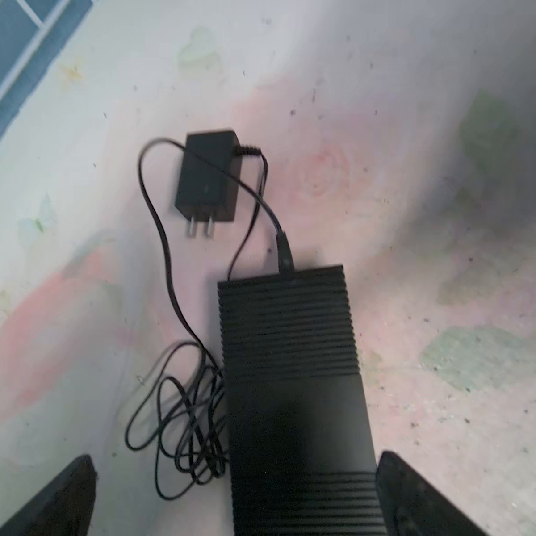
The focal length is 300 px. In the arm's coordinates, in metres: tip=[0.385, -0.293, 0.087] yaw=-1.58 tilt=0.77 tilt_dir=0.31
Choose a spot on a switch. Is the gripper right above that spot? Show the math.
Switch: pixel (290, 371)
Going straight down, the gripper lands at: (261, 436)
Error right in the image ≈ 0.014 m
Error up in the image ≈ 0.028 m
Image right, in the arm's axes = (cos(yaw), sin(yaw)) = (cos(-1.58), sin(-1.58)) = (-0.009, -1.000)
Image up, in the arm's axes = (-sin(yaw), cos(yaw)) = (1.000, -0.009)
Move = error right × image right + error up × image up = 0.014 × (-0.009, -1.000) + 0.028 × (1.000, -0.009) = (0.028, -0.014) m
Goal = tip + move = (0.385, -0.293) + (0.028, -0.014) = (0.413, -0.307) m
Length of the move = √(0.028² + (-0.014)²) = 0.031 m
Lined up (within 0.02 m)? 0.031 ≥ 0.02, so no
